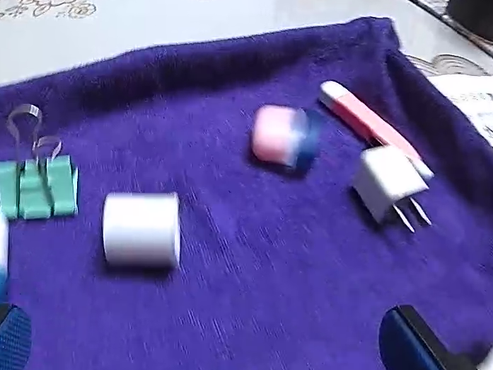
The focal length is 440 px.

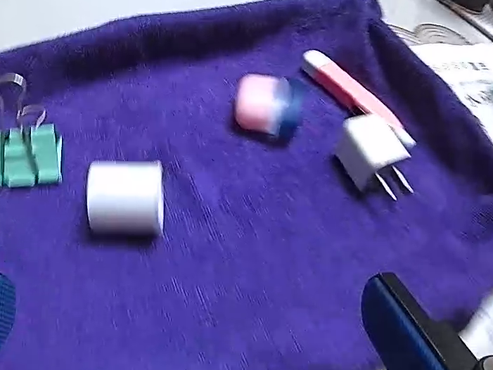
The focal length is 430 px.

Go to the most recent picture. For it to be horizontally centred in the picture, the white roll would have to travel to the right.
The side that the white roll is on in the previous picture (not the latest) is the left.
